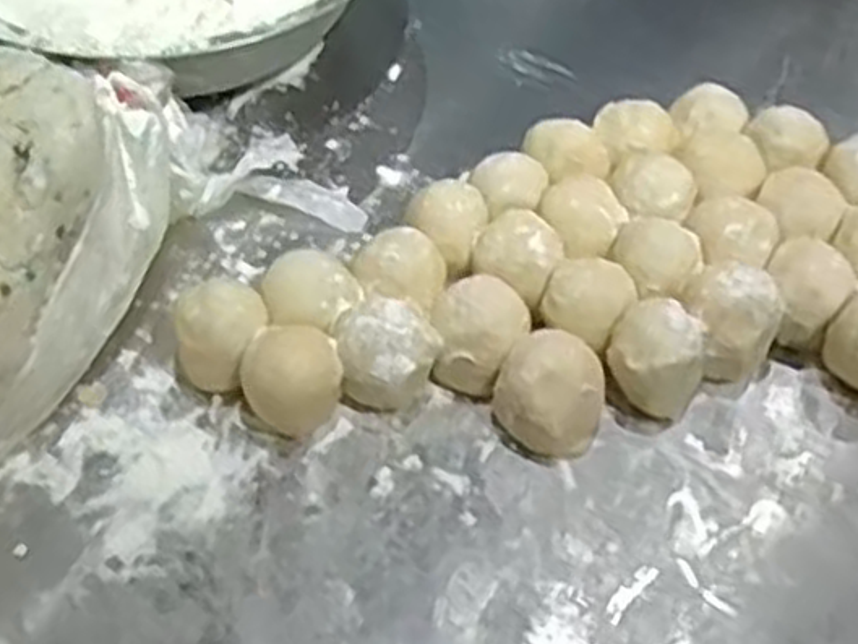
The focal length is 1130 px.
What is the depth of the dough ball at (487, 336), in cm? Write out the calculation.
Endpoints: (482, 274), (483, 399)
True span: about 5.6 cm
Apparent span = sqrt((483 - 482)^2 + (399 - 274)^2) = 125 px
Depth = focal length * true span / apparent span = 1130 * 5.6 / 125 = 50.6 cm
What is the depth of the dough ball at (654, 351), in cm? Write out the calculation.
Endpoints: (656, 297), (656, 420)
True span: about 5.4 cm
Apparent span = 420 - 297 = 123 px
Depth = focal length * true span / apparent span = 1130 * 5.4 / 123 = 49.6 cm
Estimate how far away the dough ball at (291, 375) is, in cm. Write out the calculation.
Endpoints: (291, 324), (291, 438)
True span: about 5.0 cm
Apparent span = 438 - 324 = 114 px
Depth = focal length * true span / apparent span = 1130 * 5.0 / 114 = 49.6 cm
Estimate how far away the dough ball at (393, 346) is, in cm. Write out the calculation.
Endpoints: (386, 297), (386, 412)
True span: about 5.1 cm
Apparent span = 412 - 297 = 115 px
Depth = focal length * true span / apparent span = 1130 * 5.1 / 115 = 50.1 cm
